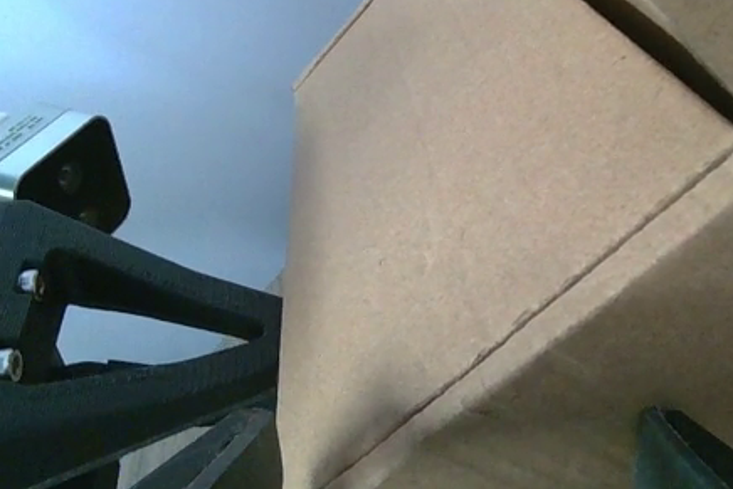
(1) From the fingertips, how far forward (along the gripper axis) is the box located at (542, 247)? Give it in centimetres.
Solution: around 0.7 cm
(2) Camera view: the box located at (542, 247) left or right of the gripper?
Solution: right
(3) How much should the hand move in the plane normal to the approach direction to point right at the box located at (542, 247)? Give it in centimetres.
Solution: right by 1.1 cm and up by 3.0 cm
